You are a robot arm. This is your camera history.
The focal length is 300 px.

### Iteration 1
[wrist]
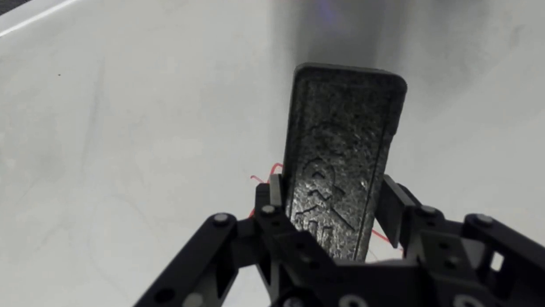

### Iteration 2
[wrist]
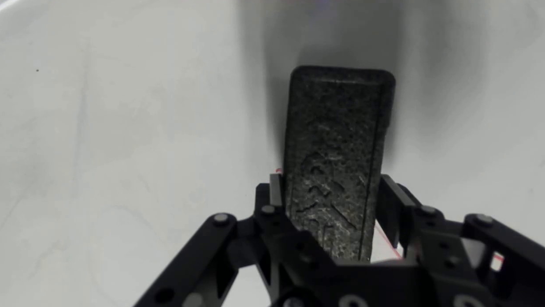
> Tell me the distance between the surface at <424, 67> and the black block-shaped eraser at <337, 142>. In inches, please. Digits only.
3.1
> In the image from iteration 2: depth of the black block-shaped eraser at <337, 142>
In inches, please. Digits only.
6.0
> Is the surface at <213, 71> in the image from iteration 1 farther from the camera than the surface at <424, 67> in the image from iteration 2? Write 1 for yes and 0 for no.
1
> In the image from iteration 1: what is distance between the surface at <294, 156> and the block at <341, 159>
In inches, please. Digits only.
0.9
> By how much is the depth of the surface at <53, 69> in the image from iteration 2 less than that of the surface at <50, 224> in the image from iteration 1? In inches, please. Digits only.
2.6
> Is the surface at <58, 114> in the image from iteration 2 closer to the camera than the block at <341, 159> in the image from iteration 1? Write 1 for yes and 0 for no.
0
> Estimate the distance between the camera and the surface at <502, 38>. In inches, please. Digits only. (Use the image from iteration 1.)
7.8
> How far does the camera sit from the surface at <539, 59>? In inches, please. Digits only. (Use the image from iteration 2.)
6.7
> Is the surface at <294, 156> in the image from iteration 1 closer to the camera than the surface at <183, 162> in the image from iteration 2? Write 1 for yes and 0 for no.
1
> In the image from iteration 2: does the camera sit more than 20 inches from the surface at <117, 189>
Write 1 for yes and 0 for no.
0
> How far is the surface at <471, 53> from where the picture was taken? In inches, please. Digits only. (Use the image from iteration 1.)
8.0
